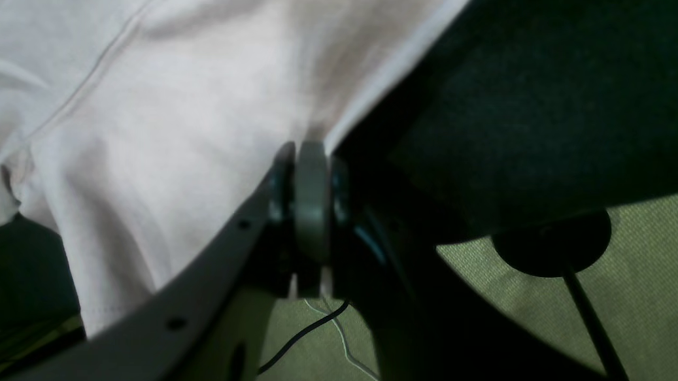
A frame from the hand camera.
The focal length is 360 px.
What's the depth to the spot at pixel column 359, row 232 in centimetres? The depth at the spot at pixel column 359, row 232 is 8.7 cm.
What's the depth to the spot at pixel column 8, row 217 in centimetres? The depth at the spot at pixel column 8, row 217 is 18.6 cm.
What's the depth to the spot at pixel column 459, row 167 in centimetres? The depth at the spot at pixel column 459, row 167 is 10.8 cm.
